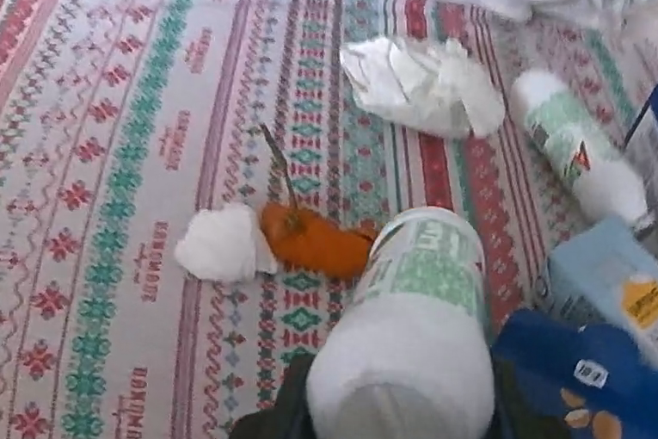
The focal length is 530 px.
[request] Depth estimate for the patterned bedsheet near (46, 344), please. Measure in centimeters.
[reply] 17.5 cm
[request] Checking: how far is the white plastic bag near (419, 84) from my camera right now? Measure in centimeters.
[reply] 24.0 cm
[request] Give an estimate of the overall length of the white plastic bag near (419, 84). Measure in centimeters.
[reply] 7.1 cm
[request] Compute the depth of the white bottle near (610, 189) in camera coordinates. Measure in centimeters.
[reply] 23.1 cm
